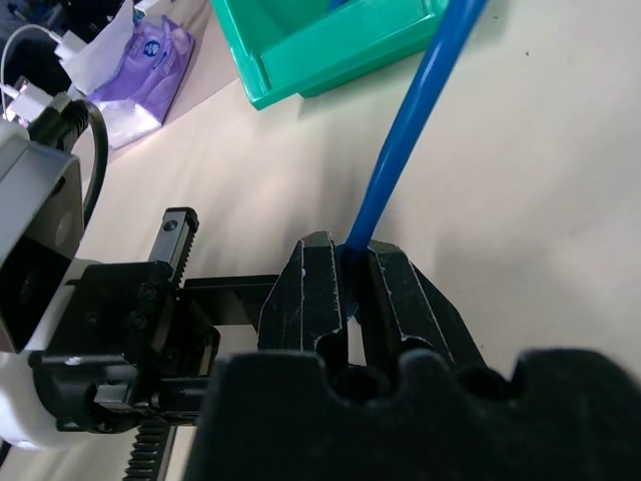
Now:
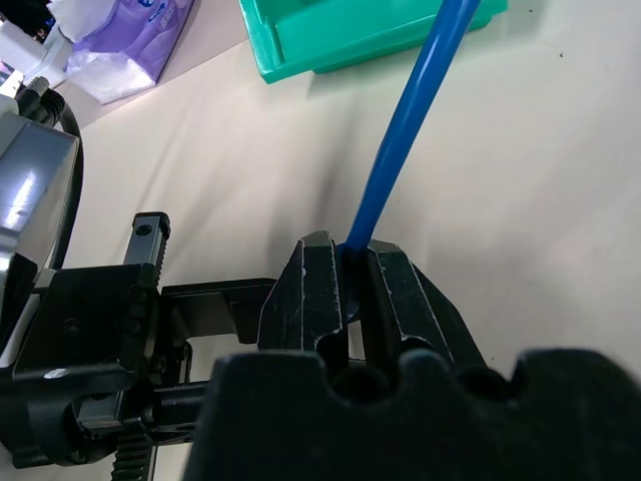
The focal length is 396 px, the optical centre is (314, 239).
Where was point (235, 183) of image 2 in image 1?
[237, 206]
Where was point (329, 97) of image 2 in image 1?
[318, 117]
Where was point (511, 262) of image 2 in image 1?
[494, 248]
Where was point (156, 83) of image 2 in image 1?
[162, 124]
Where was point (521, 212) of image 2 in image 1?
[500, 201]
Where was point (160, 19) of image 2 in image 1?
[163, 66]
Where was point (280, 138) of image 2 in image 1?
[276, 160]
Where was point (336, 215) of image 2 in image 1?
[329, 225]
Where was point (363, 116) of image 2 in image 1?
[349, 131]
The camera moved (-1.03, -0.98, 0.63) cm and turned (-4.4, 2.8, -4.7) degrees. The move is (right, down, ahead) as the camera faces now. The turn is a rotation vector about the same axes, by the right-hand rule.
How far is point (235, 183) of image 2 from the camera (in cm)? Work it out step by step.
Same point in image 1: (237, 206)
Lens distortion: small
Corrected for the turn = (237, 206) rotated by (4.4, -2.8, 4.7) degrees = (220, 167)
Shift in y = 167 − 183 = -16 px
Pixels from centre = 167 − 239 = -72 px
Depth = (focal length × move down − pixels from centre × move ahead) / shift = (396 × (-0.98) − (-72) × 0.63) / (-16) = (-388.08 − (-45.36)) / (-16) = -342.72 / (-16) = 21.4 cm
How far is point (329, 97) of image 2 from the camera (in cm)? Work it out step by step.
Same point in image 1: (318, 117)
Lens distortion: small
Corrected for the turn = (318, 117) rotated by (4.4, -2.8, 4.7) degrees = (310, 83)
Shift in x = 310 − 329 = -19 px
Pixels from centre = 310 − 314 = -4 px
Depth = (focal length × move right − pixels from centre × move ahead) / shift = (396 × (-1.03) − (-4) × 0.63) / (-19) = (-407.88 − (-2.52)) / (-19) = -405.36 / (-19) = 21.3 cm
